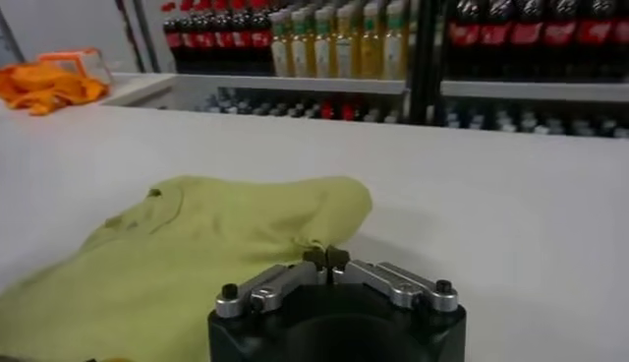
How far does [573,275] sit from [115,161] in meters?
0.55

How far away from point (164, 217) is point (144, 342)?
13.0cm

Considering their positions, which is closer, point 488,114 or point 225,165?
point 225,165

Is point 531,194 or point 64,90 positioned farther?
point 64,90

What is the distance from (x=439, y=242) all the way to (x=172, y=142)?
16.76 inches

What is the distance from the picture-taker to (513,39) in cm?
83.2

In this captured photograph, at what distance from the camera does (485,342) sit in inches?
8.34

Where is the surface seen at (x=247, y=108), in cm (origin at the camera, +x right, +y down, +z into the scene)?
(-28.4, -30.3, 130.1)

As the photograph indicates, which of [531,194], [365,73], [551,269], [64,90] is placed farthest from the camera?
[365,73]

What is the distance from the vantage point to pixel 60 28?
208.0cm

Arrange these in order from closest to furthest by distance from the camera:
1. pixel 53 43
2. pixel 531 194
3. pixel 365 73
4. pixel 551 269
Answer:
1. pixel 551 269
2. pixel 531 194
3. pixel 365 73
4. pixel 53 43

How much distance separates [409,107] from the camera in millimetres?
899

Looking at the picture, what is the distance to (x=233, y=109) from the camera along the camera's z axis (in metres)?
1.24

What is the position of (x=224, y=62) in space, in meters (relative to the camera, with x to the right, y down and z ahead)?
(-0.334, -0.435, 1.159)

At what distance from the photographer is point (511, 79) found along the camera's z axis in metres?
0.87

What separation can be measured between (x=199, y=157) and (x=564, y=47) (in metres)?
0.91

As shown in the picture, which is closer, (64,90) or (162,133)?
(162,133)

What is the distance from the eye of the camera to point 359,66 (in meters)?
1.01

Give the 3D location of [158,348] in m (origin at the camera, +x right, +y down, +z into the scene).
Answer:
(-0.105, 0.108, 0.212)

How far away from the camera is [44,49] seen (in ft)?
7.32

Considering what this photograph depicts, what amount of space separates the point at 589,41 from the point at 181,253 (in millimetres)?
1000

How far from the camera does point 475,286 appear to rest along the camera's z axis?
25.0 cm

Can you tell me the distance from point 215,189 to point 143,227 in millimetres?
76
